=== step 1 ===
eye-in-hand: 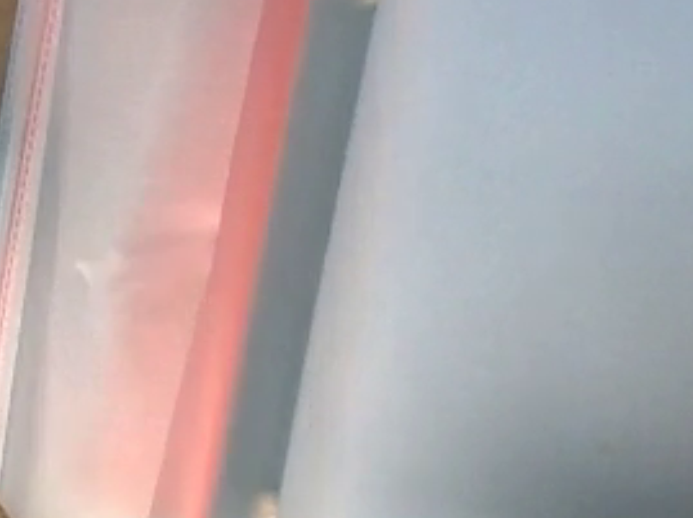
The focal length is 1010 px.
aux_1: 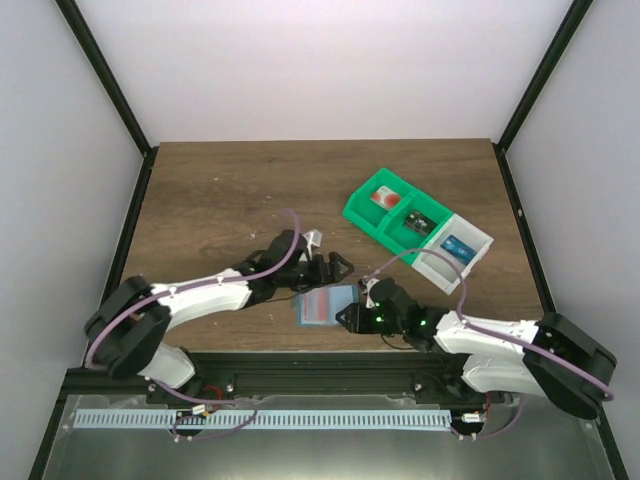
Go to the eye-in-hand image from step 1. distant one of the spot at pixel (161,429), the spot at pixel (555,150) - the spot at pixel (161,429)
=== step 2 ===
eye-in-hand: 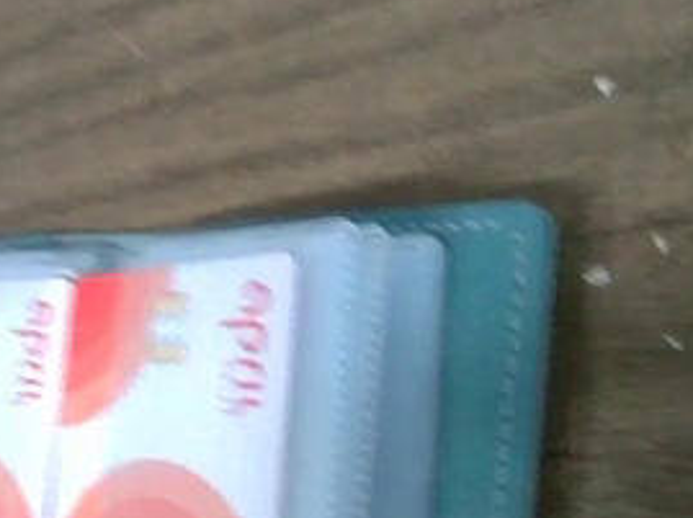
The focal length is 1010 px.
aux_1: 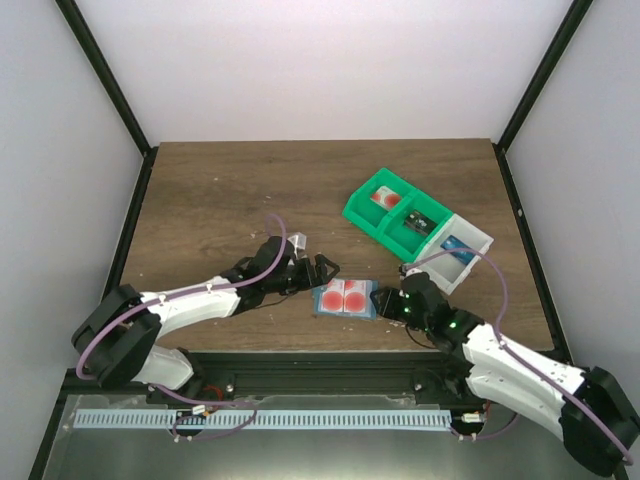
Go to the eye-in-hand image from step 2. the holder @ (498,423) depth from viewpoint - 0.134 metres
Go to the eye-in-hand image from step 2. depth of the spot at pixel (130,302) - 0.164 metres
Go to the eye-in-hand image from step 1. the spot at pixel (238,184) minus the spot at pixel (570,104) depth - 0.027 metres
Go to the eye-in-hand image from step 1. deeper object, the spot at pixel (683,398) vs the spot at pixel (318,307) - the spot at pixel (318,307)
